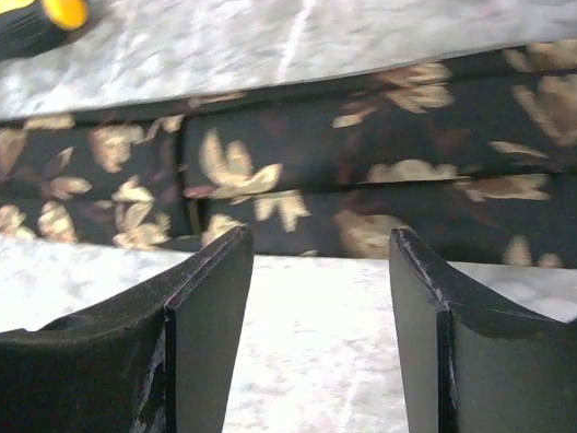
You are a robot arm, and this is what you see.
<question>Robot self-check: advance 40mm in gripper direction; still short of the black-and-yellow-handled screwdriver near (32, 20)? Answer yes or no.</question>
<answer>Yes</answer>
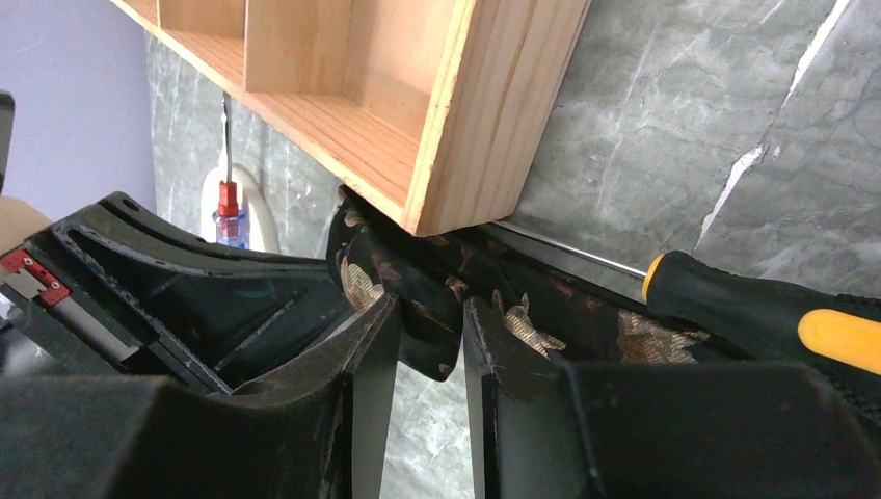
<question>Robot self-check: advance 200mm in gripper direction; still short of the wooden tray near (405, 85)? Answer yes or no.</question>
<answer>No</answer>
